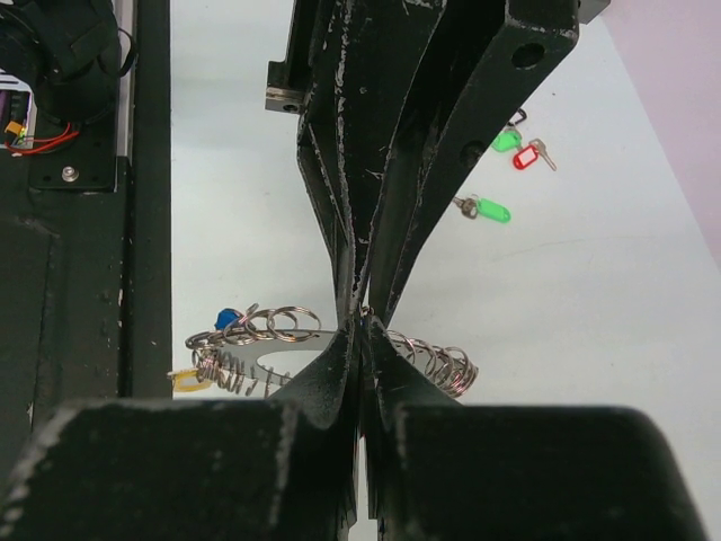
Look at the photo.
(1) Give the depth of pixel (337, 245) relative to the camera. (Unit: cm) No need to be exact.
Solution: Depth: 17 cm.
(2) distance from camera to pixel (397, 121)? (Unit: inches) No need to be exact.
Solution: Roughly 5 in from the viewpoint.
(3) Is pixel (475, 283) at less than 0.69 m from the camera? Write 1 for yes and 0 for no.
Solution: 1
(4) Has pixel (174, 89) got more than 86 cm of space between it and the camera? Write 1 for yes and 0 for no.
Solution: 0
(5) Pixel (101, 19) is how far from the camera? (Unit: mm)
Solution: Roughly 359 mm from the viewpoint.
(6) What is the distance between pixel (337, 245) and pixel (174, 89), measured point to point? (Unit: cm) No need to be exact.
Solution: Around 42 cm, point to point.
